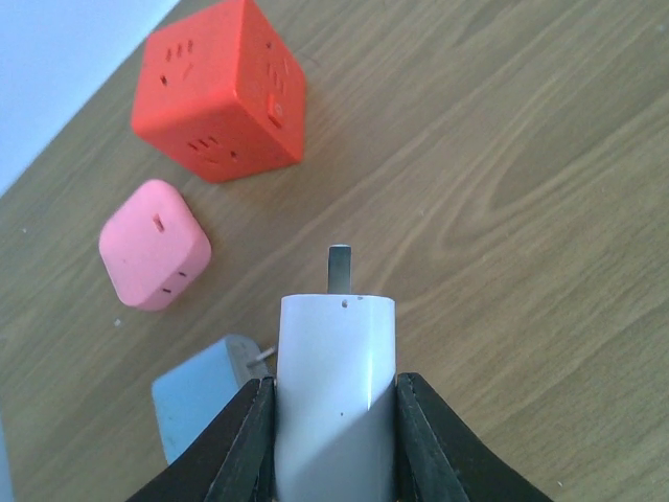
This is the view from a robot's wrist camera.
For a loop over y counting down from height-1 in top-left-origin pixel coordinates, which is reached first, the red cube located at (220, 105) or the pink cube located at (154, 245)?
The pink cube.
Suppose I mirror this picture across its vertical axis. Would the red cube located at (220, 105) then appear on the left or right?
Right.
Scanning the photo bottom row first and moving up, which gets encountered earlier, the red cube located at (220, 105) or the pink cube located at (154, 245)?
The pink cube.
